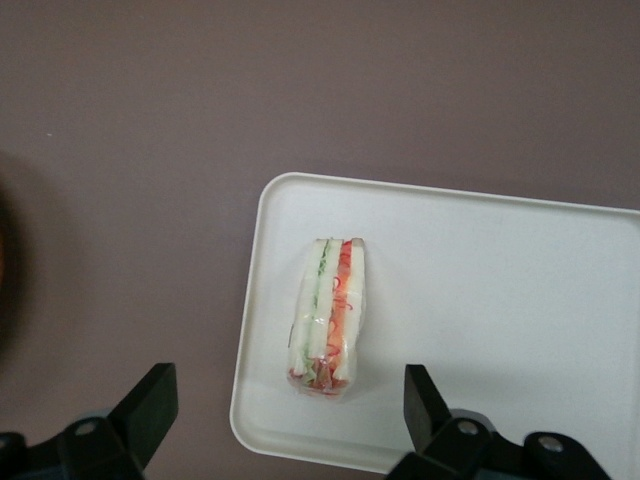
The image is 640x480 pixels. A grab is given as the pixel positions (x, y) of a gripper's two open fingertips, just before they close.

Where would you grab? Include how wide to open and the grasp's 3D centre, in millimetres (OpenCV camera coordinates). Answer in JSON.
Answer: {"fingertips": [[283, 325], [368, 327]], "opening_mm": 73, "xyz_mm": [3, 69, 330]}

